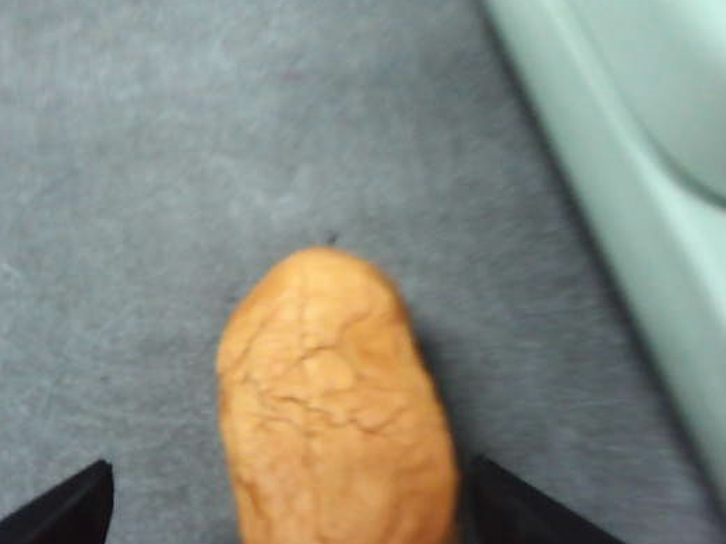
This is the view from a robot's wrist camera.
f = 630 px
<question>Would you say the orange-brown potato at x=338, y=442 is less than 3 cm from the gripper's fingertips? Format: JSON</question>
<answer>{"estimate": true}</answer>
